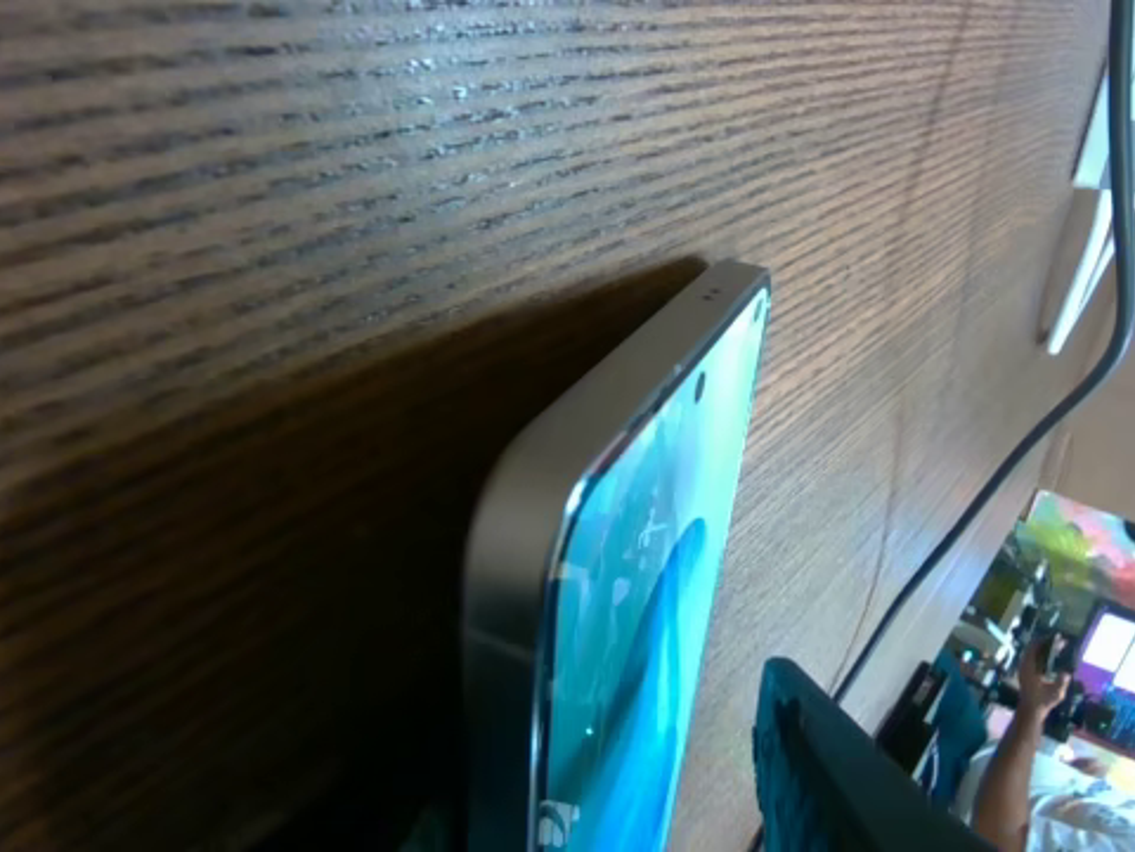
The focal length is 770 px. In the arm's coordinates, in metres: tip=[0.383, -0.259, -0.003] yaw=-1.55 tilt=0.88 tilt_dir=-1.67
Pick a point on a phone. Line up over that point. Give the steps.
Phone: at (601, 524)
Spot straight below the gripper: (613, 698)
Offset right in the image ≈ -0.012 m
Offset up in the image ≈ 0.040 m
Image right, in the arm's axes = (cos(yaw), sin(yaw)) = (cos(-1.55), sin(-1.55)) = (0.021, -1.000)
Image up, in the arm's axes = (-sin(yaw), cos(yaw)) = (1.000, 0.021)
Move = offset right × image right + offset up × image up = -0.012 × (0.021, -1.000) + 0.040 × (1.000, 0.021) = (0.040, 0.013) m
New position = tip + move = (0.383, -0.259) + (0.040, 0.013) = (0.423, -0.246) m
Length of the move = √(0.040² + 0.013²) = 0.042 m
Lined up already (within 0.02 m)? 0.042 ≥ 0.02, so no
